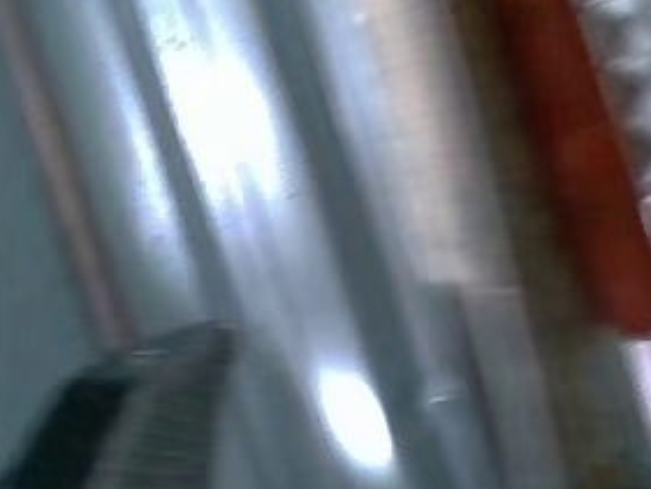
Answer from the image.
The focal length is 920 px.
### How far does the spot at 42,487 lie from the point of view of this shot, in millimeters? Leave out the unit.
68

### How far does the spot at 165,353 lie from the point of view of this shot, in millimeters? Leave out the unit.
88

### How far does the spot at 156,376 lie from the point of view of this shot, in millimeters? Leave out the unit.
80

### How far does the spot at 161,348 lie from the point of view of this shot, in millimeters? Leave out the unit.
90

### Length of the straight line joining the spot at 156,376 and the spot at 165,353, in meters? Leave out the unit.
0.008

